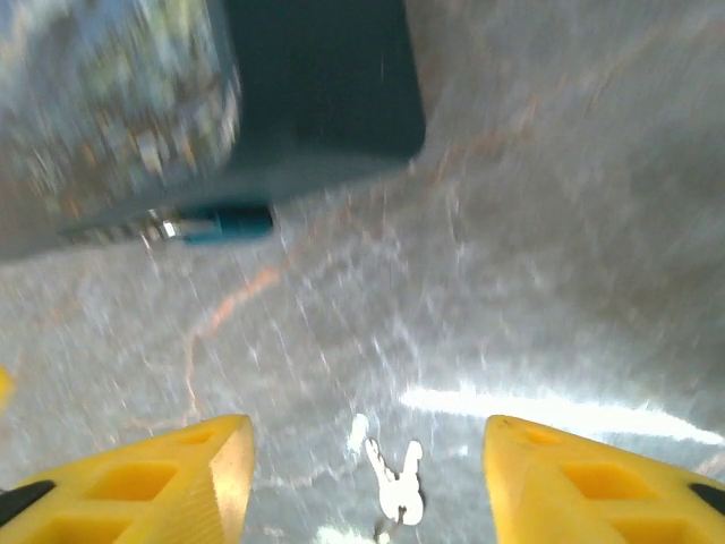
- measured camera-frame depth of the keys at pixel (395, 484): 165 mm
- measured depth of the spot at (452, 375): 144 mm
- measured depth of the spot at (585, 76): 108 mm
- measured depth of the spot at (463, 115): 127 mm
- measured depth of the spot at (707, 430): 106 mm
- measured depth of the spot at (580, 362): 120 mm
